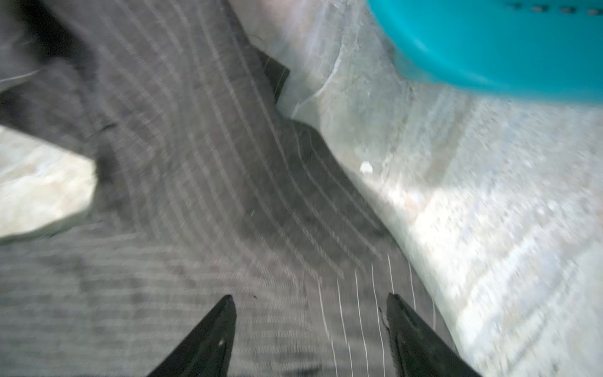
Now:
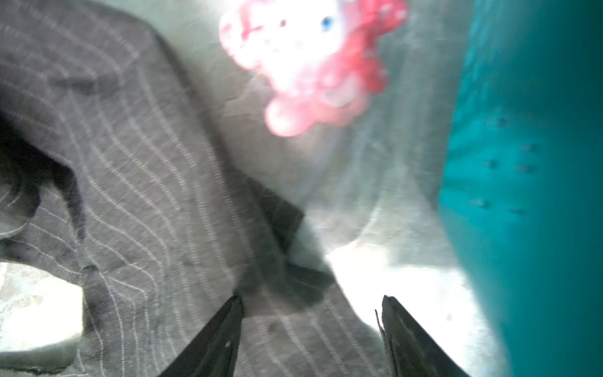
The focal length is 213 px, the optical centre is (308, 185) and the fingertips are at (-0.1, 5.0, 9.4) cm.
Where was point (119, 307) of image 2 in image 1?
[127, 168]
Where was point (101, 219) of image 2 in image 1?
[111, 60]
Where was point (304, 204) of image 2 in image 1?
[279, 60]
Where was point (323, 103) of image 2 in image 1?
out of view
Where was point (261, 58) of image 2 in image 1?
out of view
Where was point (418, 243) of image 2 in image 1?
[370, 89]
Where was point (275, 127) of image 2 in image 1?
out of view
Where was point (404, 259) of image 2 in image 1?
[359, 103]
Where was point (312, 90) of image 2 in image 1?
out of view
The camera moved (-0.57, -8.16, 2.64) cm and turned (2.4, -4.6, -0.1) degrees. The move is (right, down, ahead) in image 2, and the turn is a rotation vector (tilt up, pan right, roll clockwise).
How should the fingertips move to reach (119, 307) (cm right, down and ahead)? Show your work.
Same point in image 1: (127, 168)
Lens distortion: small
Corrected for the turn = (127, 168) rotated by (-2.4, 4.6, 0.1) degrees = (155, 177)
Shift in y = 177 - 307 = -130 px
Pixels from centre = 177 - 185 = -8 px
Depth = (focal length * move down - pixels from centre * move ahead) / shift = (213 * (-8.16) - (-8) * 2.64) / (-130) = (-1738.08 - (-21.12)) / (-130) = -1716.96 / (-130) = 13.2 cm
Right of the camera ~ -11.9 cm
Down from the camera ~ 7.1 cm
From the fingertips = (right, down, depth) - fingertips = (-11.9, 7.1, 13.2) - (-0.1, 5.0, 9.4) = (-11.8, 2.1, 3.8) cm
If I closed now, would that point be between the fingertips? no
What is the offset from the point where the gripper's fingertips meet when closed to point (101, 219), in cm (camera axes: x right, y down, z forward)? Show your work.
Same point in image 1: (111, 60)
Lens distortion: small
Corrected for the turn = (111, 60) rotated by (-2.4, 4.6, 0.1) degrees = (145, 79)
Shift in y = 79 - 219 = -140 px
Pixels from centre = 79 - 185 = -106 px
Depth = (focal length * move down - pixels from centre * move ahead) / shift = (213 * (-8.16) - (-106) * 2.64) / (-140) = (-1738.08 - (-279.84)) / (-140) = -1458.24 / (-140) = 10.4 cm
Right of the camera ~ -10.2 cm
Down from the camera ~ 1.5 cm
From the fingertips = (right, down, depth) - fingertips = (-10.2, 1.5, 10.4) - (-0.1, 5.0, 9.4) = (-10.1, -3.5, 1.0) cm
If I closed now, would that point be between the fingertips? no
